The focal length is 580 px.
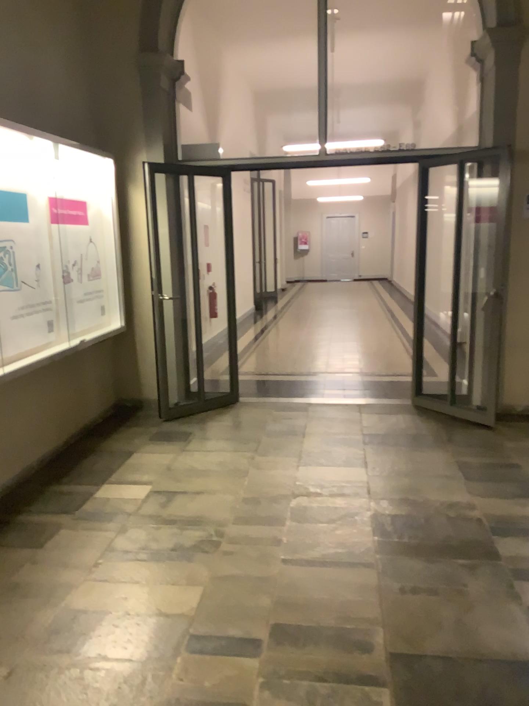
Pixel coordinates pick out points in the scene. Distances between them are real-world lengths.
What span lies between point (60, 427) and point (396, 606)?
2719mm

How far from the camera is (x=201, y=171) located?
15.9 ft

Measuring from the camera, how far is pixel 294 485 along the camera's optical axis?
141 inches

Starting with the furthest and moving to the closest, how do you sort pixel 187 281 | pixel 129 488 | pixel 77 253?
pixel 187 281 → pixel 77 253 → pixel 129 488

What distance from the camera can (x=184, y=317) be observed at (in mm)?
4984

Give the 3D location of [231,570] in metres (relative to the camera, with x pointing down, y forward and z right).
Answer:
(1.05, 2.69, -0.15)

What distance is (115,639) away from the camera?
88.4 inches

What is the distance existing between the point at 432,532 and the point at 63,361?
266 centimetres

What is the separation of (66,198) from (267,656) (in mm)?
3224

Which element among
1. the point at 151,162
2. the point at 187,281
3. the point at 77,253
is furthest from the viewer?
the point at 187,281

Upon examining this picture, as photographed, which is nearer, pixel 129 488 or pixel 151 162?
pixel 129 488

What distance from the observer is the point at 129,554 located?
2.86m

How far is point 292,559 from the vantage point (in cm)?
276

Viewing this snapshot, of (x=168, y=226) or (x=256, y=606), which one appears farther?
(x=168, y=226)

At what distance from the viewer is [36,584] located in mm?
2629

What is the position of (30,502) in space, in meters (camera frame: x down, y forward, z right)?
(0.95, 3.50, -1.42)

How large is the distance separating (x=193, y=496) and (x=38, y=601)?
1.13 m

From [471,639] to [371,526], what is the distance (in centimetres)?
92

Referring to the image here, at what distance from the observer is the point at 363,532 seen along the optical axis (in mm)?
3000

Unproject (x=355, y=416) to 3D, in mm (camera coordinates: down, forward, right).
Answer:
(604, 4898, 782)

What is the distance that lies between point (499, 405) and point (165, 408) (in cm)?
278

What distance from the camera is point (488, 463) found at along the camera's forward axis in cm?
383
